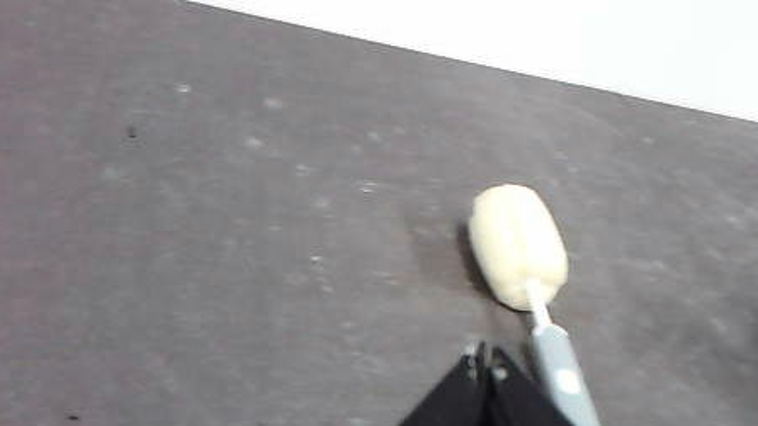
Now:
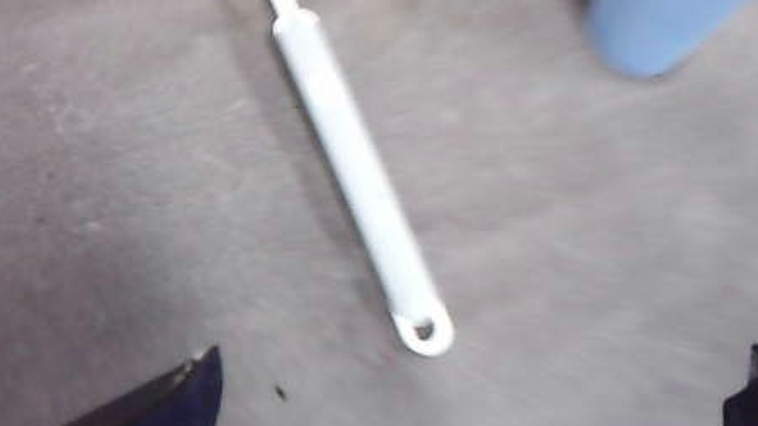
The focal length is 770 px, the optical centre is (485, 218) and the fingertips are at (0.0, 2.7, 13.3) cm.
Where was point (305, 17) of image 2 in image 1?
[558, 330]
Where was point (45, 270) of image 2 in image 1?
out of view
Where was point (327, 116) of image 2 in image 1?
[569, 402]
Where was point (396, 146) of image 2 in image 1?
out of view
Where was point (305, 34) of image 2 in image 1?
[556, 341]
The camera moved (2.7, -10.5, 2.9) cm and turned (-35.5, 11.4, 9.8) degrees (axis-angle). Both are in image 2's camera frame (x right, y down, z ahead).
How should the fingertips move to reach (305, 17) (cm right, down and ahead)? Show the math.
In image 1: (558, 330)
Lens distortion: small
Without the rotation = (558, 330) rotated by (35.5, -11.4, -9.8) degrees = (374, -179)
Shift in y = -179 - 17 = -196 px
Pixels from centre = -179 - 218 = -397 px
Depth = (focal length × move down - pixels from centre × move ahead) / shift = (770 × (-10.5) - (-397) × 2.9) / (-196) = (-8085 - (-1151.3)) / (-196) = -6933.7 / (-196) = 35.4 cm
Right of the camera = (x - centre x) × depth / focal length = (305 - 485) × 35.4 / 770 = -8.3 cm
Down from the camera = (y - centre y) × depth / focal length = (17 - 218) × 35.4 / 770 = -9.2 cm
From the fingertips = (right, down, depth) - fingertips = (-8.3, -9.2, 35.4) - (0.0, 2.7, 13.3) = (-8.3, -11.9, 22.1) cm
If I closed now, would that point be between the fingertips? no
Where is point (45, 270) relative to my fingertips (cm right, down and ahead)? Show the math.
In image 1: out of view, so can't triangulate
Depth ≈ 28.5 cm
Right of the camera = (x - centre x) × depth / focal length = (45 - 485) × 28.5 / 770 = -16.3 cm
Down from the camera = (y - centre y) × depth / focal length = (270 - 218) × 28.5 / 770 = 1.9 cm
From the fingertips = (right, down, depth) - fingertips = (-16.3, 1.9, 28.5) - (0.0, 2.7, 13.3) = (-16.3, -0.8, 15.2) cm
If I closed now, would that point be between the fingertips? no
